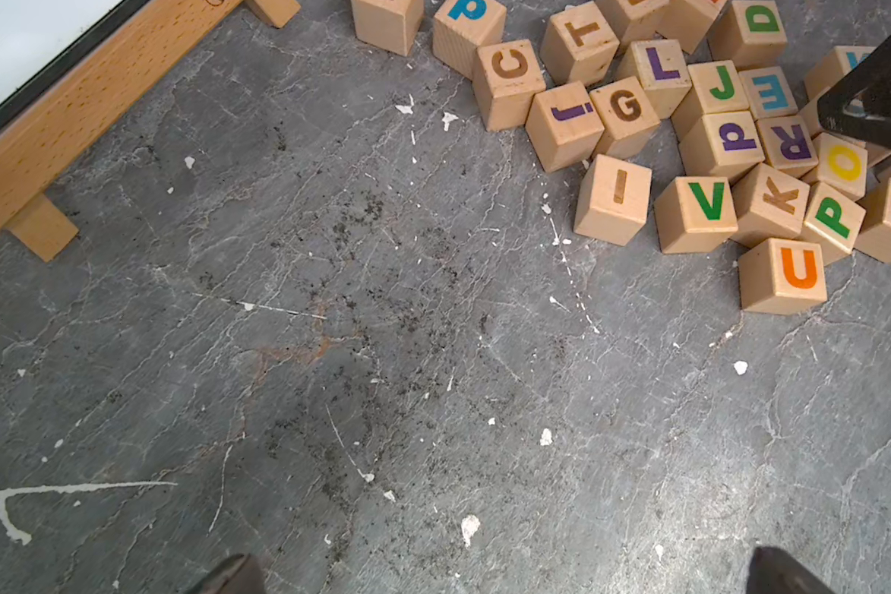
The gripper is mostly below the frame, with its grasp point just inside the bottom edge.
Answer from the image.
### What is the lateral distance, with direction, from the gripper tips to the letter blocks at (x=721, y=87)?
Right: 12.1cm.

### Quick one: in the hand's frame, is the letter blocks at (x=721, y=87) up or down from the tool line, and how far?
Up: 5.8cm.

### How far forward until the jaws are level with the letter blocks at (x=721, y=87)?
24.2cm.

